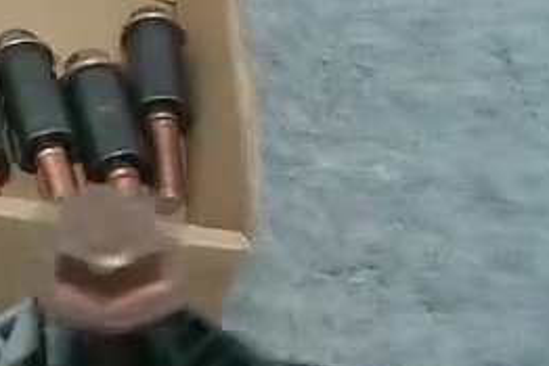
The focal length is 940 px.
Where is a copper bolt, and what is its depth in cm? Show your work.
Position in the image: (110, 270)
Opposite edges: (96, 331), (138, 197)
Size in pixels = √((138 - 96)² + (331 - 197)²) = 140 px
Actual size ≈ 1.8 cm
Distance from the camera = focal length · actual size / size in pixels = 940 · 1.8 / 140 = 12.1 cm
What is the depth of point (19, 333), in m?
0.121
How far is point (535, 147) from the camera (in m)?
0.332
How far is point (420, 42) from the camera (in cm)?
36.1
